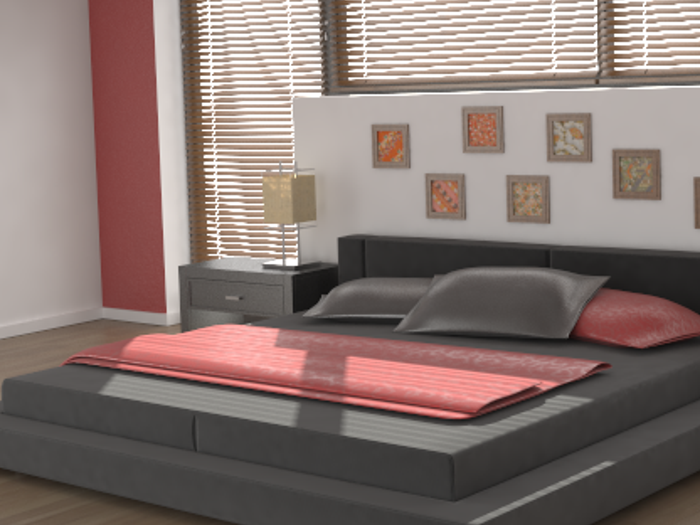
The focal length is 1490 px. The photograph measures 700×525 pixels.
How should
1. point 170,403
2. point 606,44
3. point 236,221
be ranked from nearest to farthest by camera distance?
point 170,403 → point 606,44 → point 236,221

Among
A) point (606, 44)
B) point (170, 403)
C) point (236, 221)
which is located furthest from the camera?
point (236, 221)

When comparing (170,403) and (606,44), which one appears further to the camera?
(606,44)

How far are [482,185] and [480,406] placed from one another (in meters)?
2.30

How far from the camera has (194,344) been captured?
538cm

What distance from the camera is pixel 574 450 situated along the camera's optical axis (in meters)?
4.51

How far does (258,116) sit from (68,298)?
1.46 metres

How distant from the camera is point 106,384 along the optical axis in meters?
4.96

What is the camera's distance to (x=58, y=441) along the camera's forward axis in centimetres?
473

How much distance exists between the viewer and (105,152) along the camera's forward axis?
26.5 feet

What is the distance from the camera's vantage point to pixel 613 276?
19.7ft

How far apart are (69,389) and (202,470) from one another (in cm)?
76

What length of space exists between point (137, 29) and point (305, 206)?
5.39ft

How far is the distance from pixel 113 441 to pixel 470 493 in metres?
1.22

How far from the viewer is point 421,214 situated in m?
6.76

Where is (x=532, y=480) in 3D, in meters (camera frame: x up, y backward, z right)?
(-0.59, -4.20, 0.49)

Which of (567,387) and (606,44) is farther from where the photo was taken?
(606,44)

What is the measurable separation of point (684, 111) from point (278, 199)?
1868 mm

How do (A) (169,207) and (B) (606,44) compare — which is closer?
(B) (606,44)

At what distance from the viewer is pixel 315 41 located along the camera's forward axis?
24.1ft

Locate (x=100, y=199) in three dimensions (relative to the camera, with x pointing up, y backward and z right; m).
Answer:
(0.35, -8.16, -1.38)

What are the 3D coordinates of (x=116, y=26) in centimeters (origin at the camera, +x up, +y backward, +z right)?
(127, -792, -125)

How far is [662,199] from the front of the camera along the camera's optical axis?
6.06 metres
